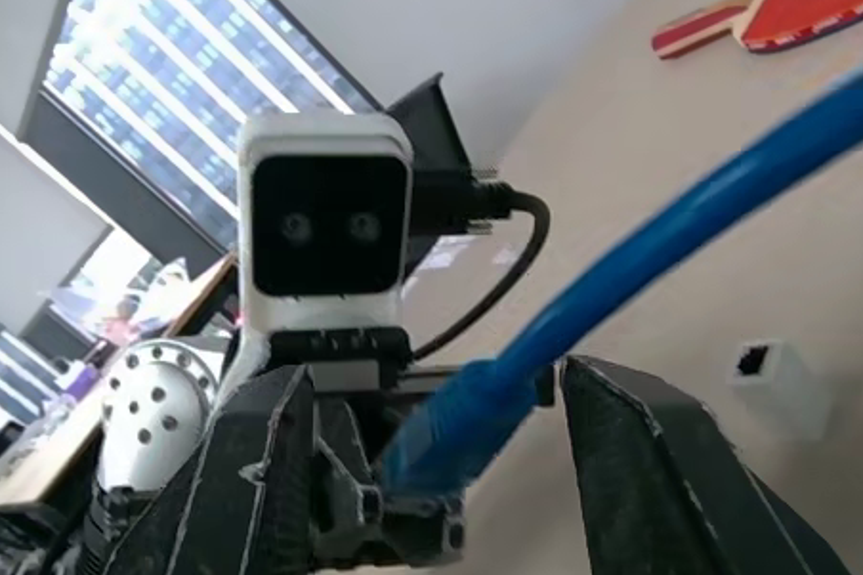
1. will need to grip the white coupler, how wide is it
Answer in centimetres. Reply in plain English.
2.3 centimetres or so.
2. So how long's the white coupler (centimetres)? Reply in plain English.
Best guess, 3.8 centimetres.
